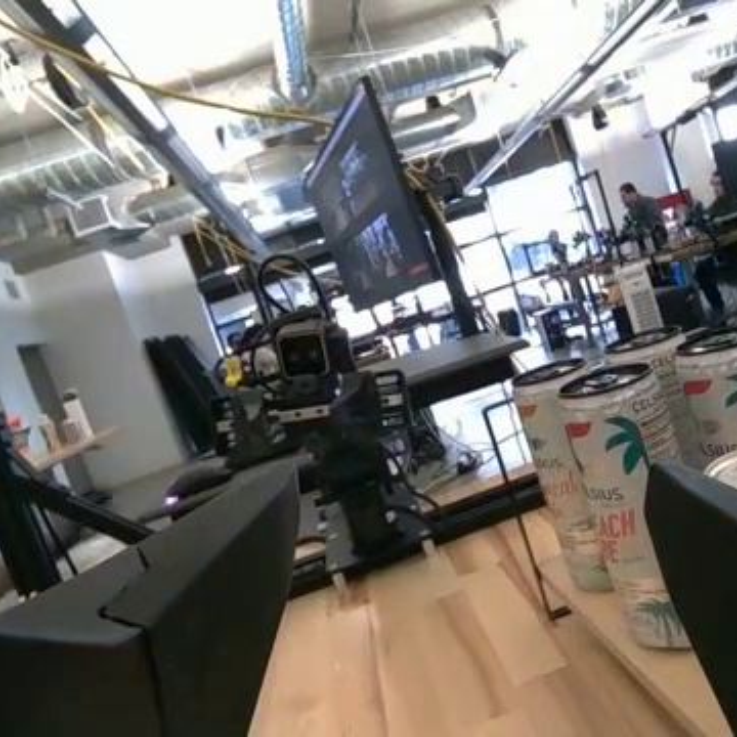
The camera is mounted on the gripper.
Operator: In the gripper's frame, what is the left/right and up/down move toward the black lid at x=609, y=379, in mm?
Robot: It's 95 millimeters to the right and 81 millimeters down.
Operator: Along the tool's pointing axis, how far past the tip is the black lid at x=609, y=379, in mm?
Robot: 257 millimeters.
